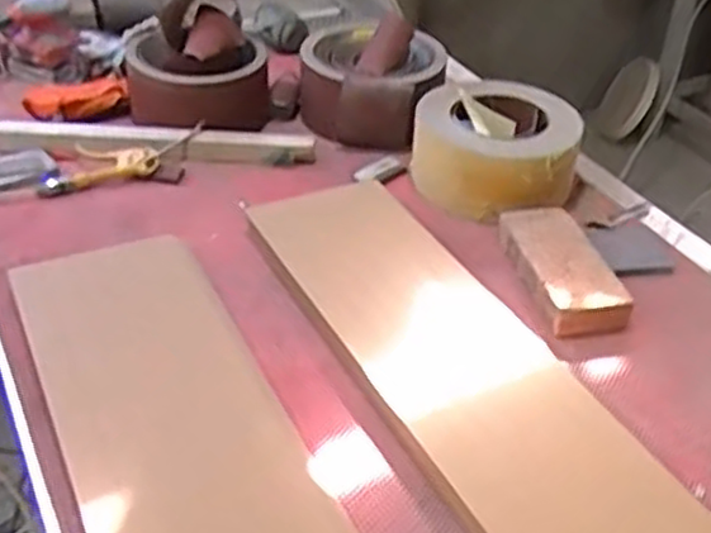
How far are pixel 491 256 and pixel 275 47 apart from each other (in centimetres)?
69.0

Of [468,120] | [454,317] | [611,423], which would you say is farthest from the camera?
[468,120]

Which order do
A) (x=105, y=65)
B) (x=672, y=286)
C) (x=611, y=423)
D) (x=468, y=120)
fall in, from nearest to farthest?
(x=611, y=423) → (x=672, y=286) → (x=468, y=120) → (x=105, y=65)

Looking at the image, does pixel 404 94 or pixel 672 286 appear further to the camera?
pixel 404 94

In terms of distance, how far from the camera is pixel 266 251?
1179mm

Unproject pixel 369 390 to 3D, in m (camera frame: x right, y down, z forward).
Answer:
(0.015, 0.134, 0.912)

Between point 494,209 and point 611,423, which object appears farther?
point 494,209

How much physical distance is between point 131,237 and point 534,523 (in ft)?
2.101

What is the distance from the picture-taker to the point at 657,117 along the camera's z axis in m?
2.777

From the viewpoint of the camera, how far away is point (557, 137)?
1.235 m

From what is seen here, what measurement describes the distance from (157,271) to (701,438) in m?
0.688

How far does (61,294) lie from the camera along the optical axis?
1062 millimetres

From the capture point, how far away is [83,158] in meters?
1.284

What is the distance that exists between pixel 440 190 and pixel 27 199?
0.585 metres

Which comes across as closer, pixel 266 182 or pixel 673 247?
pixel 673 247

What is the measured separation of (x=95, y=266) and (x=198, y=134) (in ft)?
1.084

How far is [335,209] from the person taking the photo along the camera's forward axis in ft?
3.937

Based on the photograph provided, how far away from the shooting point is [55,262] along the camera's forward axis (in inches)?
42.49

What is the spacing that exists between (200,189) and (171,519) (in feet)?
2.011

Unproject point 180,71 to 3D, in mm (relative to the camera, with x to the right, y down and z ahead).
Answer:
(-275, -309, 1374)

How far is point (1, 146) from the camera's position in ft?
4.101

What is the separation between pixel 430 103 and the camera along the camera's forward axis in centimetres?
129.6

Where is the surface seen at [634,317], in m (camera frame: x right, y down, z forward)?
(0.355, 0.064, 1.053)
